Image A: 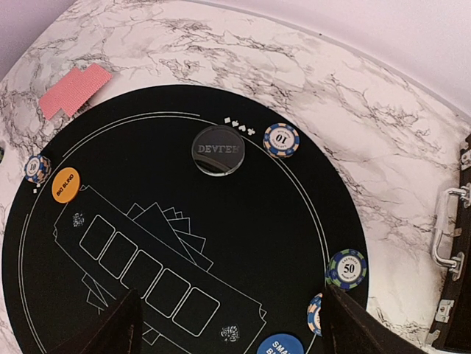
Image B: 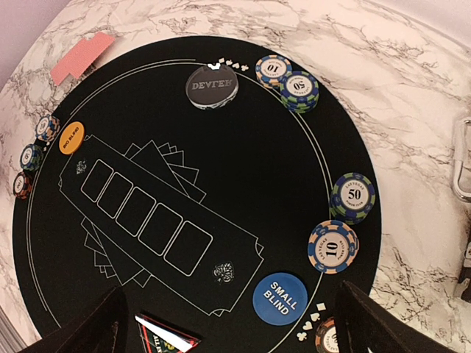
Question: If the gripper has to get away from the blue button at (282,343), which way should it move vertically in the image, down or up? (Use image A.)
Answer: up

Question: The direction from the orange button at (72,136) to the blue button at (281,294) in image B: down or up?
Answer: down

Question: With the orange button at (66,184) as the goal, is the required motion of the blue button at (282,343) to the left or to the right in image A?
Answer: left

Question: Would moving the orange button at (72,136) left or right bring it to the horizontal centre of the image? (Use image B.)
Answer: right

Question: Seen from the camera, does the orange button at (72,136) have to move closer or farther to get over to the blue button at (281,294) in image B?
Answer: closer

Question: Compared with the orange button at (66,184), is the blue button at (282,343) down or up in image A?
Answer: down

